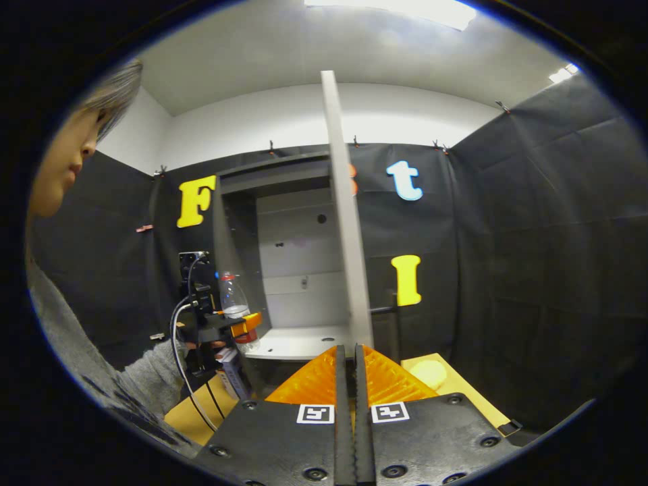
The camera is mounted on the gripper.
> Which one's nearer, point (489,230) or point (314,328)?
point (314,328)
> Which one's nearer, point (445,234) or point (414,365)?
point (414,365)
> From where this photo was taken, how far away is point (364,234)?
106.7 cm
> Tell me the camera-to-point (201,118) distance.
118.3 cm
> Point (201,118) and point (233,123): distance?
35.5 cm
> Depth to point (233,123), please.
117.1 cm
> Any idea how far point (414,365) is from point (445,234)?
79.6 cm
